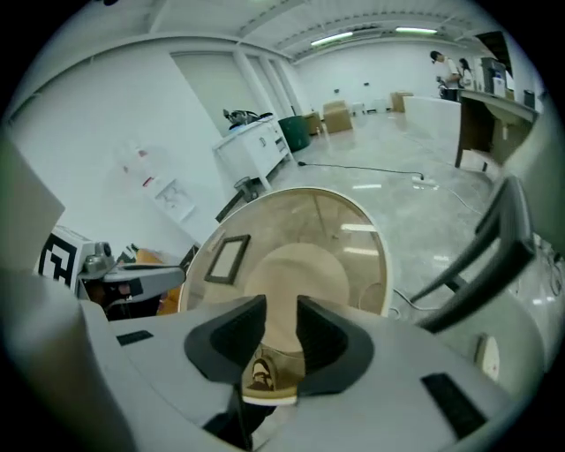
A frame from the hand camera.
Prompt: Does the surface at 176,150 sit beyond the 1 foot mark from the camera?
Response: Yes

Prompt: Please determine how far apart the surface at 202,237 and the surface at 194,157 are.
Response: 3.1 feet

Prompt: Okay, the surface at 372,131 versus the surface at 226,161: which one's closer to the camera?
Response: The surface at 226,161

